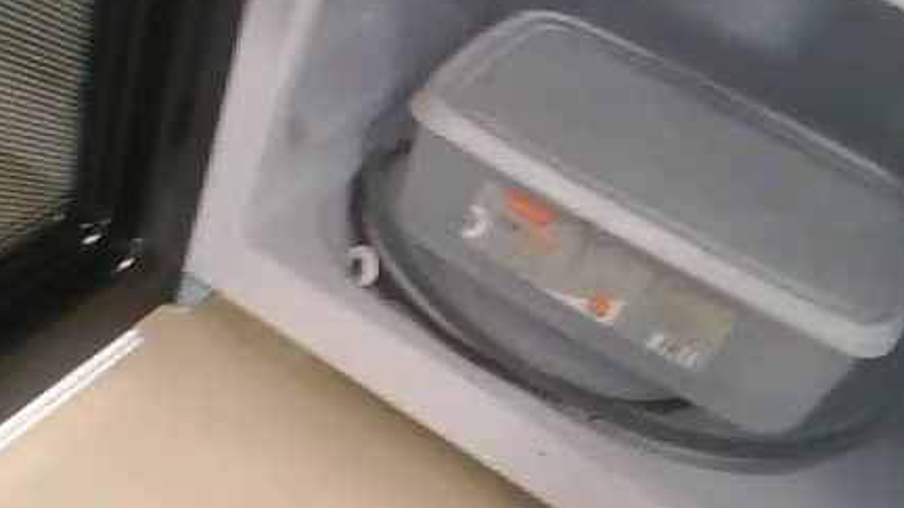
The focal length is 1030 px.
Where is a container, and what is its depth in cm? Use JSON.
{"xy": [708, 243], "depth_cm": 35.1}
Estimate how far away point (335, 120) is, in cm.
43.7
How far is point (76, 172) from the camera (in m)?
0.320
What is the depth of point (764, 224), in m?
0.372
